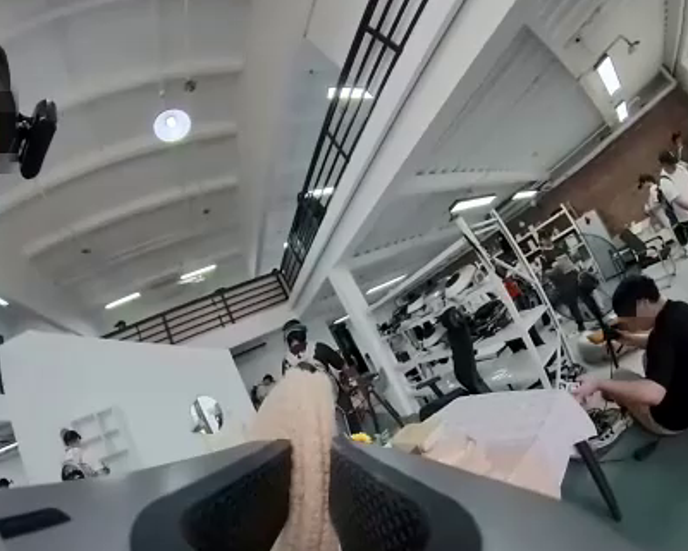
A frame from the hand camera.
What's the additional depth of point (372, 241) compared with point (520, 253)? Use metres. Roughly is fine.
That's about 2.3m.
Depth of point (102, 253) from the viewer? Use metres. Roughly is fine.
Looks like 5.1m.
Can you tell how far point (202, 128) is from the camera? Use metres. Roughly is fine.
That's 4.5m.
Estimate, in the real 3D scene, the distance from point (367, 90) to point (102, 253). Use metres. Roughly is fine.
Estimated: 7.0m.
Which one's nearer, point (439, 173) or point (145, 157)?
It looks like point (439, 173) is nearer.
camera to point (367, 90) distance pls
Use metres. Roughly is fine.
About 2.5m.
